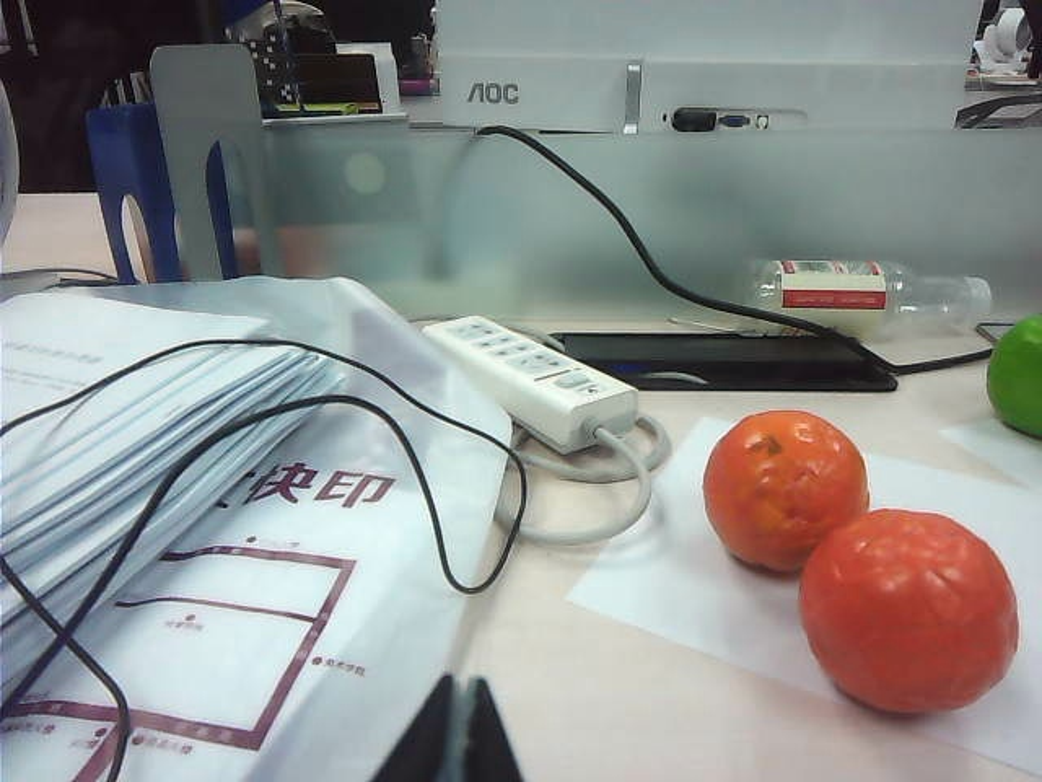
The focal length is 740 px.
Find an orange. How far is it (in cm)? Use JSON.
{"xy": [783, 481], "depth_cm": 33.7}
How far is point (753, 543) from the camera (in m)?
0.348
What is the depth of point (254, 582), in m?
0.324
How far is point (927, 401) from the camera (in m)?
0.533
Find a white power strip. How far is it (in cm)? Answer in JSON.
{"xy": [559, 398], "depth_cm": 45.1}
